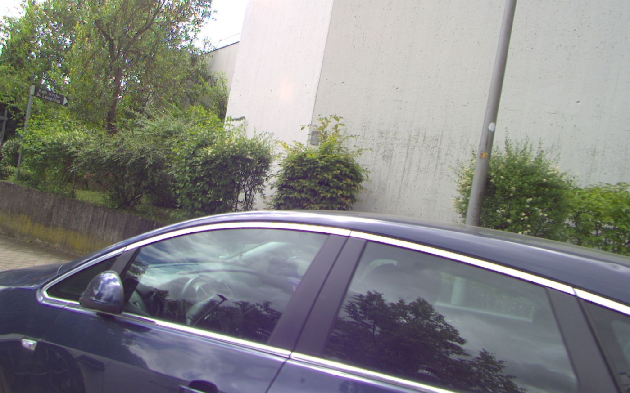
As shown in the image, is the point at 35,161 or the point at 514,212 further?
the point at 35,161

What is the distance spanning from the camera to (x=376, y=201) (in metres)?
6.71

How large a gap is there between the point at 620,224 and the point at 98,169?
23.9ft

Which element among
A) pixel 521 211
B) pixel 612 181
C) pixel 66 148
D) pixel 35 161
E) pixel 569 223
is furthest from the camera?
pixel 35 161

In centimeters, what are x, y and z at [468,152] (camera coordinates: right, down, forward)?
(209, -58, 636)

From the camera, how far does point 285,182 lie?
6.03m

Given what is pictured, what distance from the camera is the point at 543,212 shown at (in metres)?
4.66

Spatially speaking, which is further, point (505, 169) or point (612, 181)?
point (612, 181)

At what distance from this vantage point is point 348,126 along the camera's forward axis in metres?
6.92

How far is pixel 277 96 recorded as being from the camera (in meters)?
8.02

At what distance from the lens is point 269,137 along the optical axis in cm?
789

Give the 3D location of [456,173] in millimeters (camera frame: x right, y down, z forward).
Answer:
(1941, -306, 6407)

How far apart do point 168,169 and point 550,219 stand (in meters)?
5.26

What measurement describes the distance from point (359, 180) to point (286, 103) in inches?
93.4

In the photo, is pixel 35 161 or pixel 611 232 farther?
pixel 35 161

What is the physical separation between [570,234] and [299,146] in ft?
11.1

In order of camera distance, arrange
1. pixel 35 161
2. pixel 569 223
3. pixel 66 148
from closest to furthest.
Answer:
1. pixel 569 223
2. pixel 66 148
3. pixel 35 161

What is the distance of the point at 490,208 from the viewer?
499 cm

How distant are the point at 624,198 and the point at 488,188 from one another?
1.32 metres

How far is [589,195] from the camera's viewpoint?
16.5 ft

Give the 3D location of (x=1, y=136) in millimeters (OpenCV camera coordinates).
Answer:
(-10910, -2022, 14497)

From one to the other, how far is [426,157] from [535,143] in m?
1.34

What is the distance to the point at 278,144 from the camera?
24.6ft
